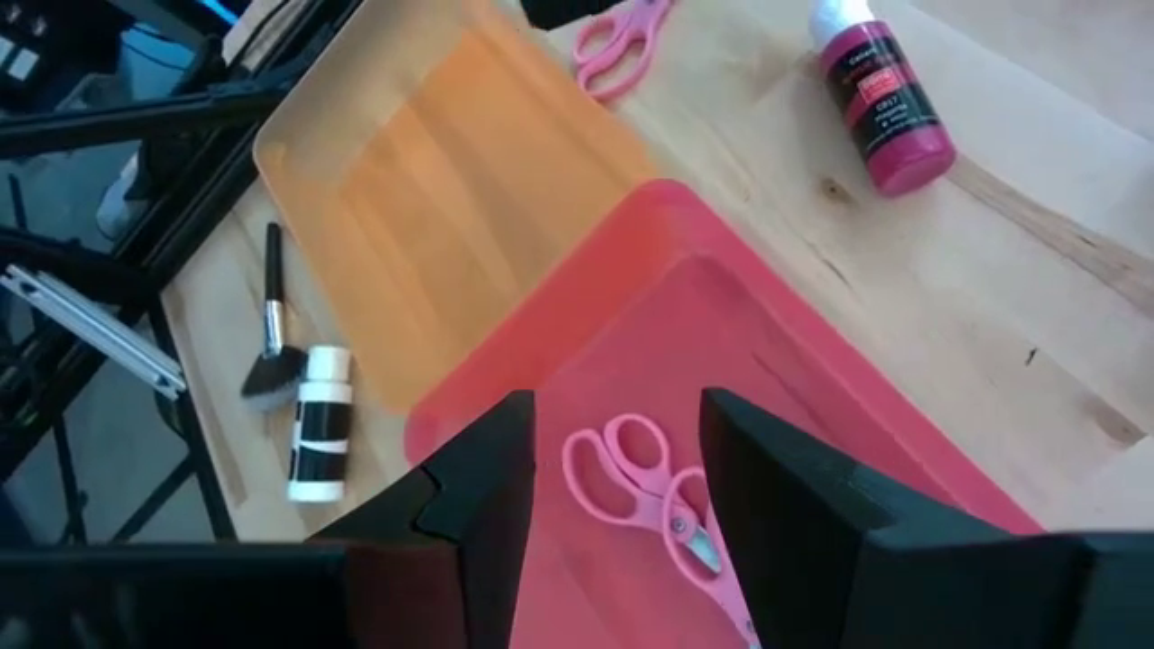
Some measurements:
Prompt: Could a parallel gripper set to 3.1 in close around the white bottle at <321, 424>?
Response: Yes

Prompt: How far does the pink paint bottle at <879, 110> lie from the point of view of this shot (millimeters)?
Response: Approximately 256 mm.

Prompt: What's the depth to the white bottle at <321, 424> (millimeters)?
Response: I'd estimate 373 mm.

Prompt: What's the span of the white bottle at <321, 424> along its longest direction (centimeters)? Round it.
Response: Roughly 10 cm at its longest.

